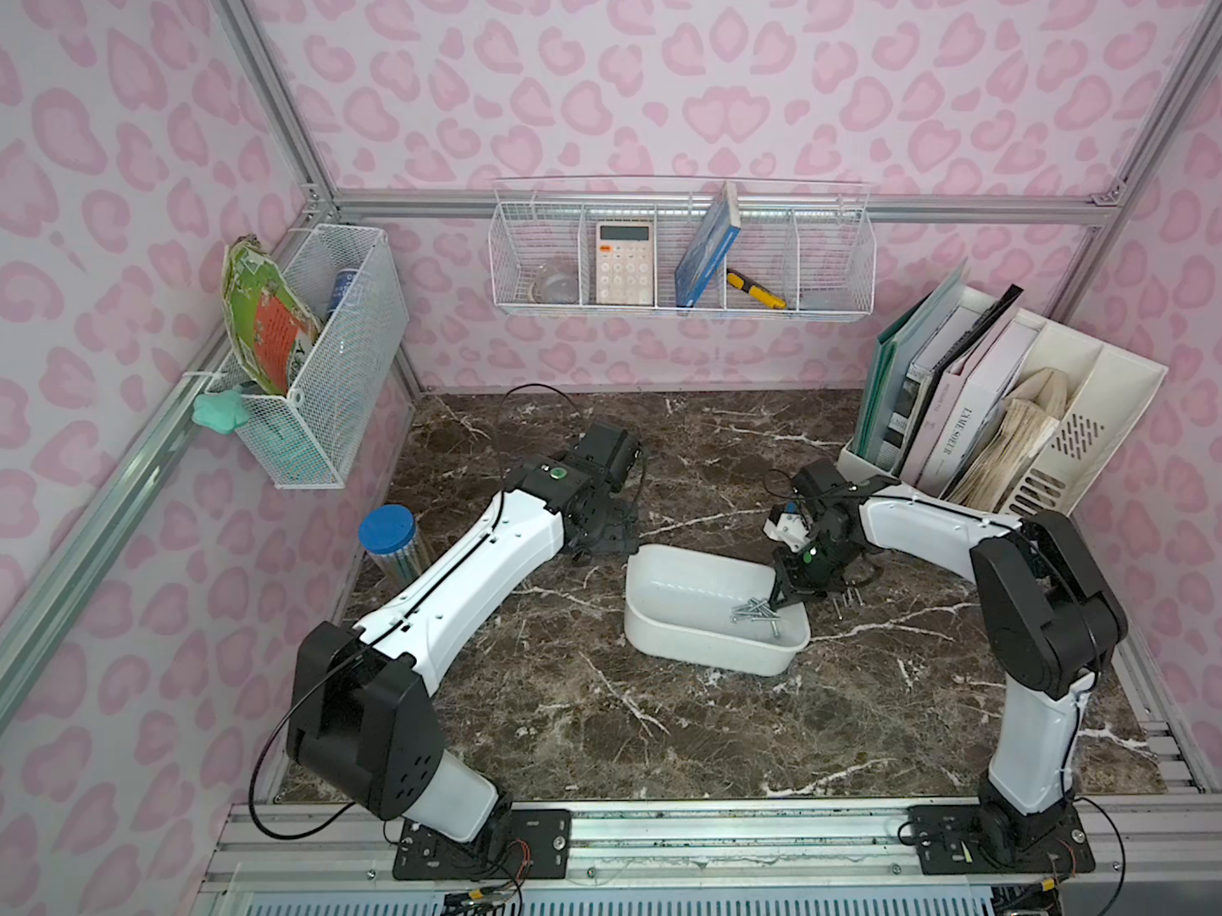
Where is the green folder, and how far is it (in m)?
(889, 347), 0.848 m
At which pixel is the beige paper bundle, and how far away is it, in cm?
(1041, 402), 99.3 cm
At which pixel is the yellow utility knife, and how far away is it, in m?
(733, 277), 1.004 m
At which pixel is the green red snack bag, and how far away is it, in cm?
(273, 325), 77.8 cm
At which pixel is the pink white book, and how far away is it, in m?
(973, 392), 0.879 m
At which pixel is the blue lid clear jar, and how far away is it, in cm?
(386, 531), 79.7 cm
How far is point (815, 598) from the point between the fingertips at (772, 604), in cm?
8.5
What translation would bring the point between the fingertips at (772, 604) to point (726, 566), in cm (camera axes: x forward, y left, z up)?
-0.8, 6.7, 5.7
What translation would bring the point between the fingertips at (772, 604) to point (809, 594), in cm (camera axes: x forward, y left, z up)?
-7.5, -4.0, 3.3
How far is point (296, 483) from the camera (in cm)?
81.4
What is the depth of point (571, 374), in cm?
125.7
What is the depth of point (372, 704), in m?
0.419
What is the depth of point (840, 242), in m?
1.040
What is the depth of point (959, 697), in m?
0.860
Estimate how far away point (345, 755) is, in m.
0.452
